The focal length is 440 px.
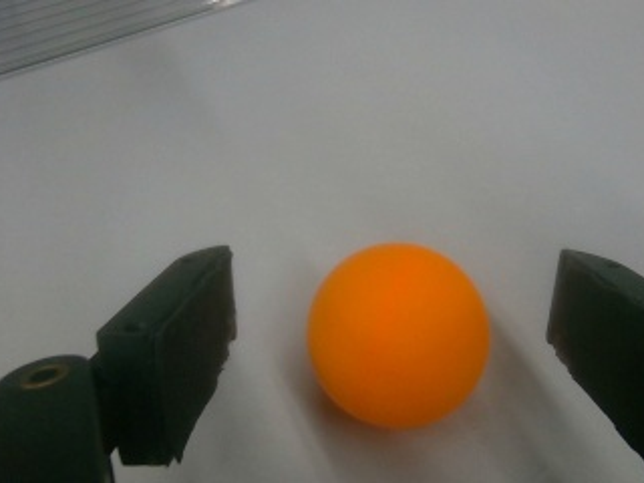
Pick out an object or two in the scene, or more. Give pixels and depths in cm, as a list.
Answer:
- orange ball (399, 335): 8.4 cm

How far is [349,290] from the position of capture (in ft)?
0.300

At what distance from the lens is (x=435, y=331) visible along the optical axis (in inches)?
3.31

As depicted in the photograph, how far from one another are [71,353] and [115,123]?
9.4 centimetres

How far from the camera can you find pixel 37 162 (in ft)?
0.549

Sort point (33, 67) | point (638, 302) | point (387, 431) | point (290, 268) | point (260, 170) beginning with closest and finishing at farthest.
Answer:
point (638, 302)
point (387, 431)
point (290, 268)
point (260, 170)
point (33, 67)

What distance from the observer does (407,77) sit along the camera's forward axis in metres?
0.181

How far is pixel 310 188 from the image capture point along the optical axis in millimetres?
151

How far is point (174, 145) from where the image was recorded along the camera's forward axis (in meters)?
0.167

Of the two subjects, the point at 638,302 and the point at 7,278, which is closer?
the point at 638,302

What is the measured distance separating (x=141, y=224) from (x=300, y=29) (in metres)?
0.122

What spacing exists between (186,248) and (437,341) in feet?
0.289

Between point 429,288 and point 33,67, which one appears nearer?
point 429,288

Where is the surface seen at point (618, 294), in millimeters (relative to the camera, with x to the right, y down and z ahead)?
(51, 9, 71)

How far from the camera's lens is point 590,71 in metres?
0.177

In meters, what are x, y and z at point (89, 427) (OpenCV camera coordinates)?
(-0.024, 0.019, 0.047)

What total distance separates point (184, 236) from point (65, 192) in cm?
5.0

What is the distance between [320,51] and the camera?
0.196 metres
